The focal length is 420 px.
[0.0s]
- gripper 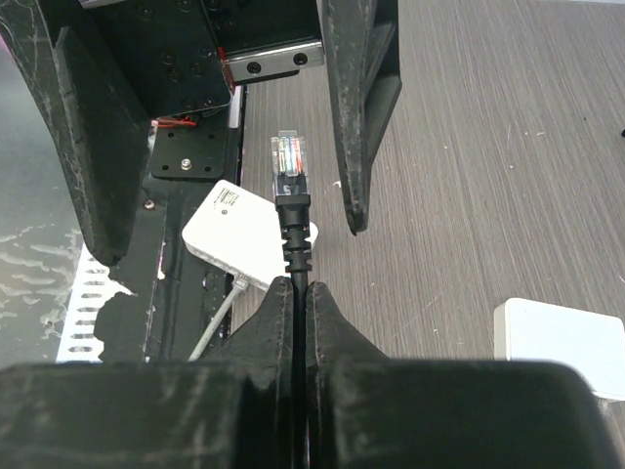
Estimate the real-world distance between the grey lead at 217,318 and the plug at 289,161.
Straight line: 229 mm.
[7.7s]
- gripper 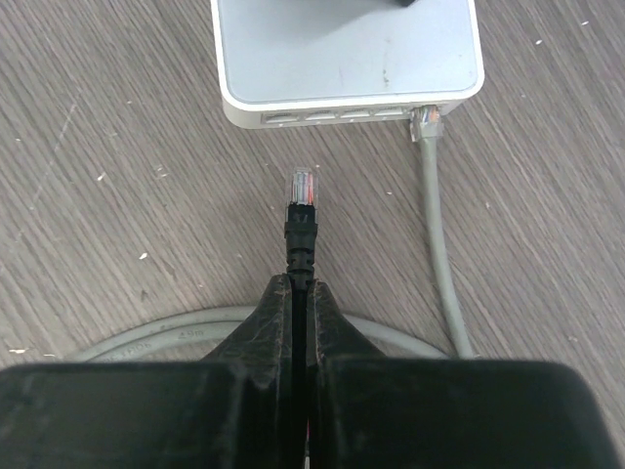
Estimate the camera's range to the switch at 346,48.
The depth is 158 mm.
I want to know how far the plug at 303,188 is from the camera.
Approximately 145 mm.
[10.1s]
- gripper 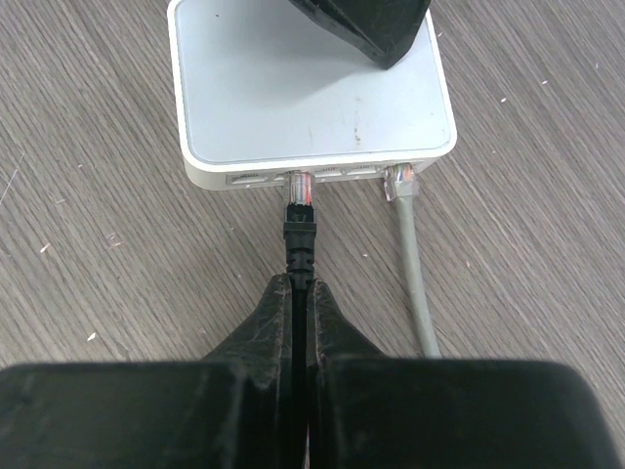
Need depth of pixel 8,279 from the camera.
139 mm.
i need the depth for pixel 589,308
187 mm, roughly.
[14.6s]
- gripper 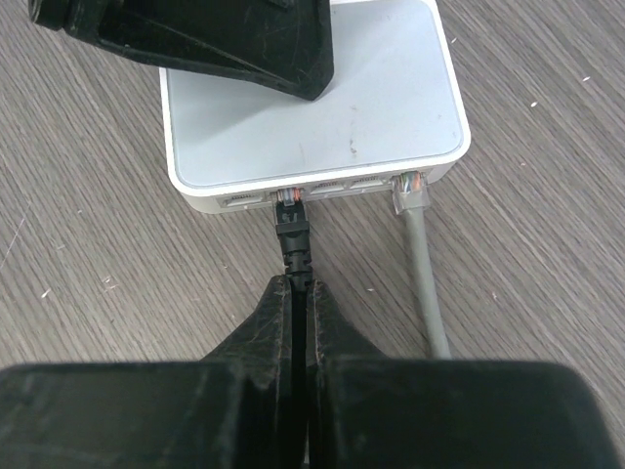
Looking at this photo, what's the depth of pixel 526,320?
Pixel 526,320 sits about 152 mm away.
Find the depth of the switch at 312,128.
The camera is 141 mm from the switch at 312,128.
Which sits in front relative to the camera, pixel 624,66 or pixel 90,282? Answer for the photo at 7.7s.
It's pixel 90,282.
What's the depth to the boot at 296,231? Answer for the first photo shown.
It's 136 mm away.
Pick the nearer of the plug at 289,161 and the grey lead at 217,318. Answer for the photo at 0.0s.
the plug
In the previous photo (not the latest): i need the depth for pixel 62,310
That's 141 mm.
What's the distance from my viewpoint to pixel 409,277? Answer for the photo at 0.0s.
Around 384 mm.
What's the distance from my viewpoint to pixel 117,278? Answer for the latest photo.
I'd say 150 mm.
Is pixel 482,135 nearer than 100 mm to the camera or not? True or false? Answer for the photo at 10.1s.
False
